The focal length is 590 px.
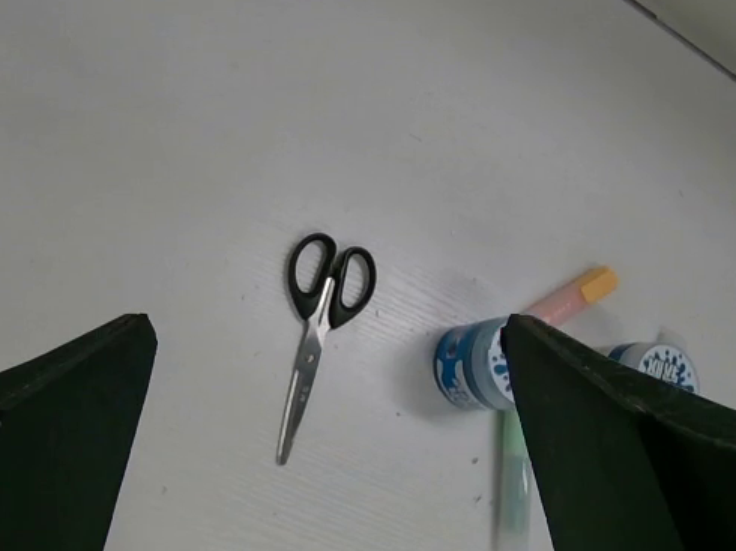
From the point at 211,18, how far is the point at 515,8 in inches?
11.11

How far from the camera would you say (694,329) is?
54.9 centimetres

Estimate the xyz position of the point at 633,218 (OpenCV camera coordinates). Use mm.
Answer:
(243, -52, 544)

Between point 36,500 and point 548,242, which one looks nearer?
point 36,500

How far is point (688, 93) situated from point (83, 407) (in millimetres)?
664

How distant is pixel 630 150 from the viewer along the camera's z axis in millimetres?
558

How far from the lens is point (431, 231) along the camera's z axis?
457 millimetres

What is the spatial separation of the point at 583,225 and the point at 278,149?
27.6 centimetres

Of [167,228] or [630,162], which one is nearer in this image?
[167,228]

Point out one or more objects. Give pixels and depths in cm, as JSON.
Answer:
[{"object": "scissors", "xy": [322, 322], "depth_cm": 40.5}]

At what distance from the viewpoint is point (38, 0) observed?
37.3 cm

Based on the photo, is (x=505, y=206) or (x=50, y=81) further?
(x=505, y=206)

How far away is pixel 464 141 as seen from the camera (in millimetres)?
485

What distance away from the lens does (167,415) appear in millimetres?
359

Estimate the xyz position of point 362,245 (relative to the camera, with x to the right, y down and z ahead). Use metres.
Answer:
(-0.004, -0.022, 0.431)

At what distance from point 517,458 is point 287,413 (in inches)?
6.98

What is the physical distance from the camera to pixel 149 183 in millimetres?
379

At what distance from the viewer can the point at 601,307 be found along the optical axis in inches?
20.04
